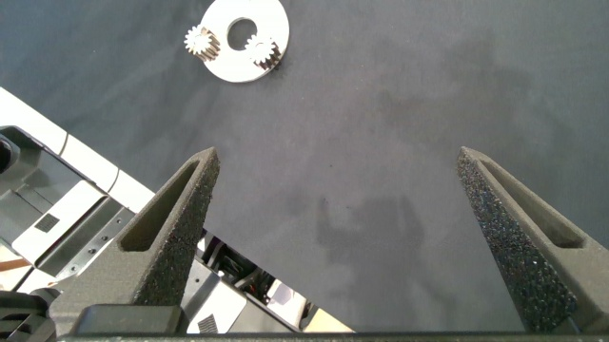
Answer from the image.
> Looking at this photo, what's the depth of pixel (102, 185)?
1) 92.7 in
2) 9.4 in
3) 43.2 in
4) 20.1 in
4
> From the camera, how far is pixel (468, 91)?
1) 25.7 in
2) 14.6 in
2
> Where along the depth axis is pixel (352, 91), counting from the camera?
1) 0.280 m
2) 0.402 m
2
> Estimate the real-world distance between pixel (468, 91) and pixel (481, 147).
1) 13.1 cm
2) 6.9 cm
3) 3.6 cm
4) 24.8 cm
2
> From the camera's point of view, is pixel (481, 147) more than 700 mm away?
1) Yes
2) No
2
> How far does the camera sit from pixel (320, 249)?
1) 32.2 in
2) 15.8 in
2
